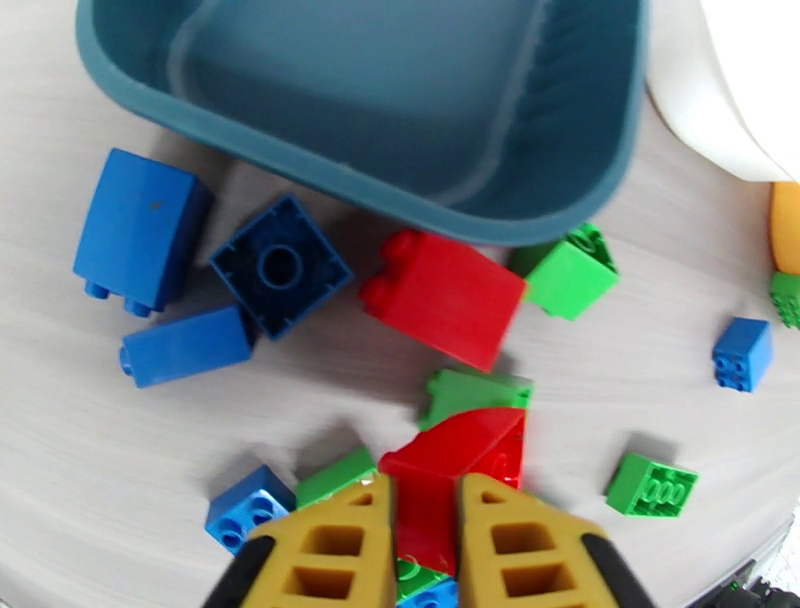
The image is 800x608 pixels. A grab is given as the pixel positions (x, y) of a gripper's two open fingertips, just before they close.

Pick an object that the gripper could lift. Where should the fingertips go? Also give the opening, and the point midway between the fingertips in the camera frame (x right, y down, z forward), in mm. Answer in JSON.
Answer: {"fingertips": [[626, 523], [665, 442]], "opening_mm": 54, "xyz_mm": [139, 110, 198]}

